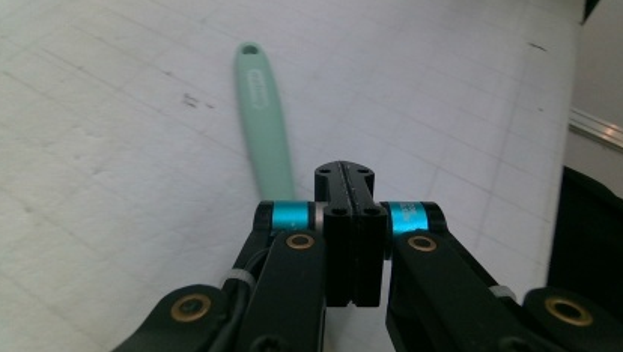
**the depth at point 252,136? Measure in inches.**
5.5

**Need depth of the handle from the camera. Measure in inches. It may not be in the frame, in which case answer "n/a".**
5.6

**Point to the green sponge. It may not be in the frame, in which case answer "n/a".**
n/a

